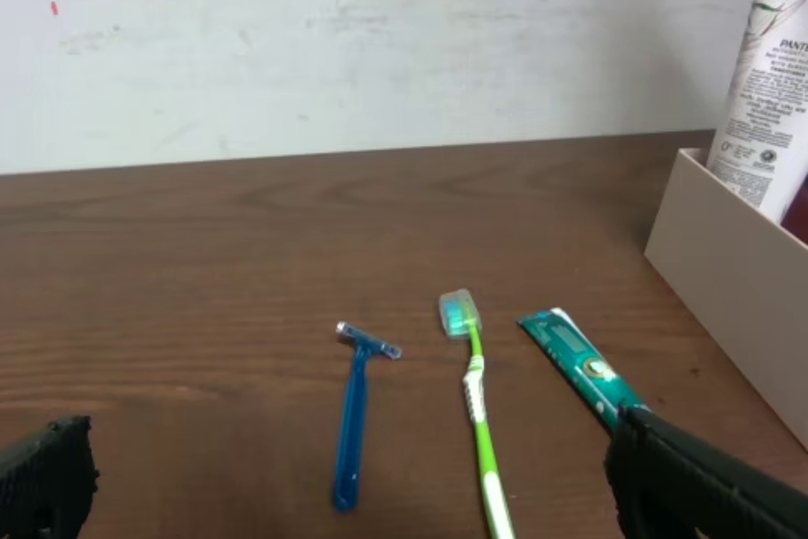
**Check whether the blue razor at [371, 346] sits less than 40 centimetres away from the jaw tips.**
Yes.

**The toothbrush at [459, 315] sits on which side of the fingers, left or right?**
right

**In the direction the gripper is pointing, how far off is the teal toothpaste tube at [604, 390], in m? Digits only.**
0.162

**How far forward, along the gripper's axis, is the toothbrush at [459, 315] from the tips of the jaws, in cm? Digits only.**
23.3

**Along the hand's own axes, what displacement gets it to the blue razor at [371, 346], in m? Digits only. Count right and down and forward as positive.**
(0.021, 0.138, 0.215)

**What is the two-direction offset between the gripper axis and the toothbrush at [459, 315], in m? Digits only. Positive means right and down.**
(0.080, 0.125)

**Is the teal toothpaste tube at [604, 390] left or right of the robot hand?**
right

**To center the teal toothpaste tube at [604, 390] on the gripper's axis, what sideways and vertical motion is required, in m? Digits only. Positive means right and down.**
(0.147, 0.128)

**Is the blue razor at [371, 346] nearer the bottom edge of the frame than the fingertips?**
No.

